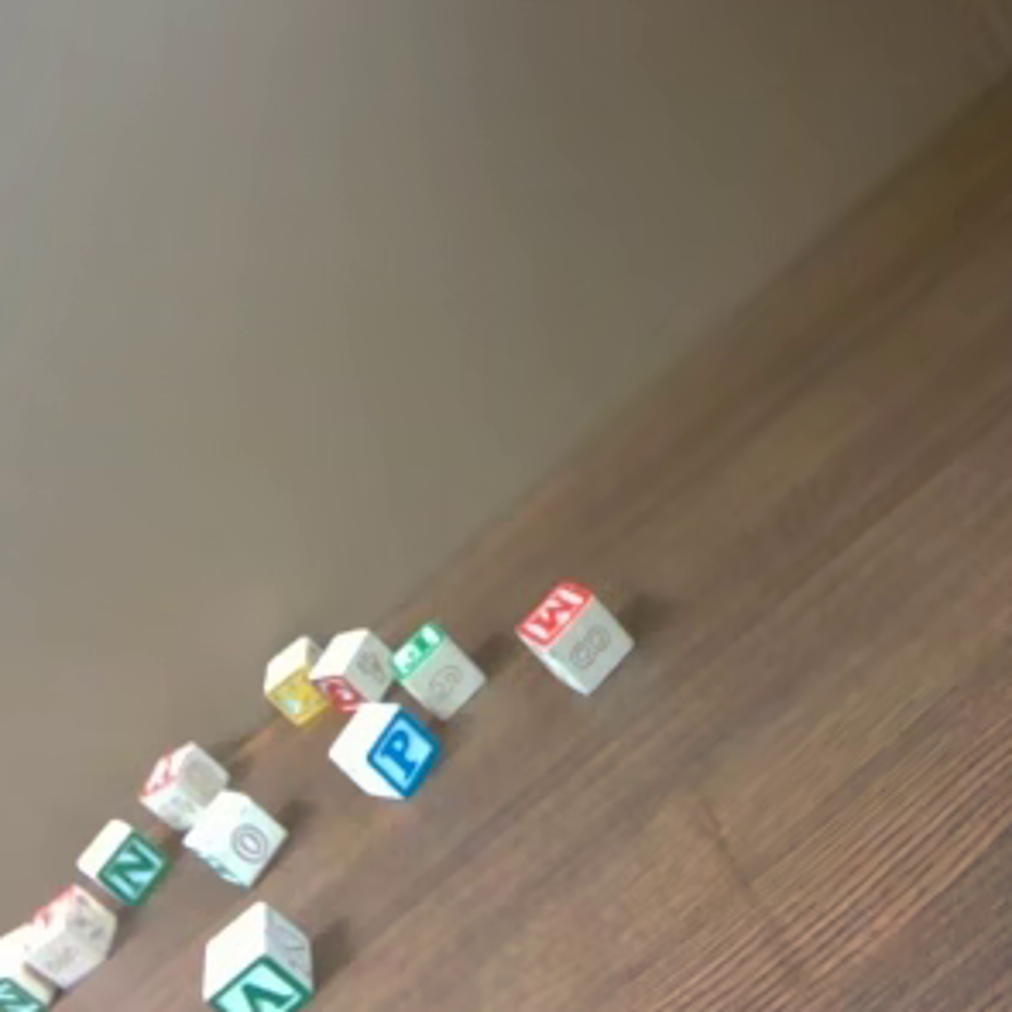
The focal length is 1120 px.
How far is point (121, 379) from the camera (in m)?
0.585
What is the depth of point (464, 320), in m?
0.622
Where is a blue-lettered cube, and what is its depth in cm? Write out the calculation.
Location: (389, 746)
Edge pixels: (347, 724), (423, 777)
Apparent size = √((423 - 347)² + (777 - 724)²) = 93 px
Real size ≈ 4.1 cm
Distance from the camera = focal length × real size / apparent size = 1120 × 4.1 / 93 = 49.4 cm
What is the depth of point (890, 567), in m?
0.393
